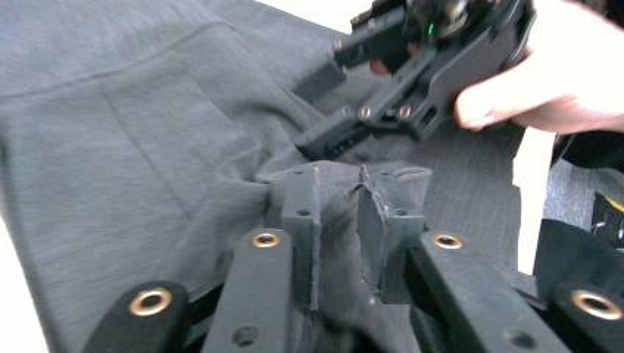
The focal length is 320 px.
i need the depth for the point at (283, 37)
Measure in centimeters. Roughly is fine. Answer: 29 cm
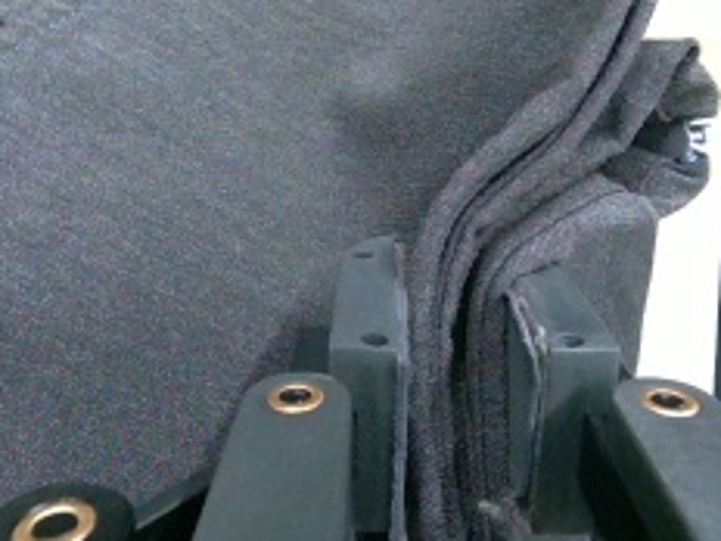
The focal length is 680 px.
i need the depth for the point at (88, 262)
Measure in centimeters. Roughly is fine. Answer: 12 cm
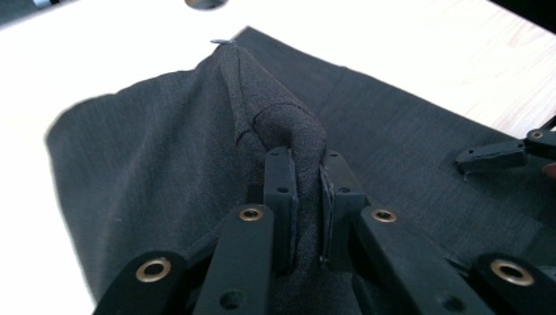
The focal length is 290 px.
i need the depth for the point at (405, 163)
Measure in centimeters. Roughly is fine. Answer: 21 cm
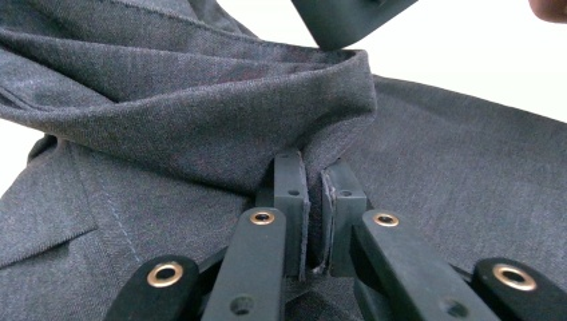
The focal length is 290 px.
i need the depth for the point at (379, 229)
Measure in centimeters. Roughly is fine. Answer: 7 cm
